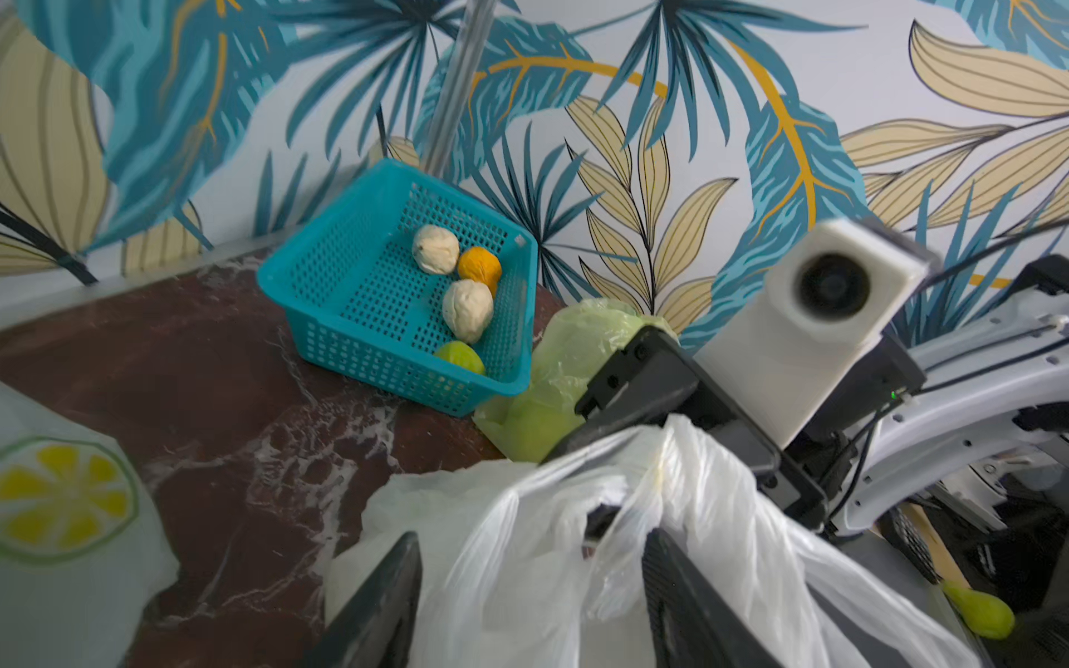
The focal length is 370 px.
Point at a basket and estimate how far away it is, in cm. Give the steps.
Position in the image: (369, 362)
Edges: (291, 238), (533, 329)
Size in the image = √((533 - 291)² + (329 - 238)²) = 259 px
True size ≈ 26.6 cm
Distance from the camera = focal length × true size / size in the image = 370 × 26.6 / 259 = 38.0 cm
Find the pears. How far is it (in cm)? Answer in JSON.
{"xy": [468, 308], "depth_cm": 50.4}
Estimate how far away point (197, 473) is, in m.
0.296
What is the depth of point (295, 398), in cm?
37.2
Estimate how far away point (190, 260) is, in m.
0.433
